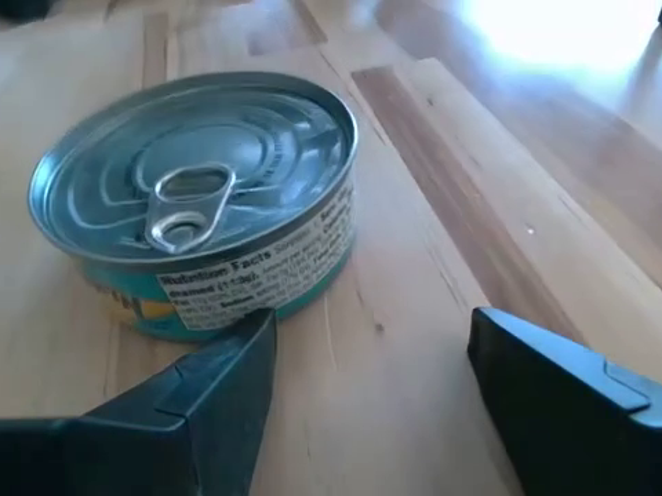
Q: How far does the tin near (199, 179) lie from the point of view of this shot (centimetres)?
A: Around 11.0 cm
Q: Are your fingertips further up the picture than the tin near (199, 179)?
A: No
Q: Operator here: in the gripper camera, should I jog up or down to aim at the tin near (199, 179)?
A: Up
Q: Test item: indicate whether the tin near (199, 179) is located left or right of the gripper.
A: Left
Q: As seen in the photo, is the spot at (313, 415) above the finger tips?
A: No
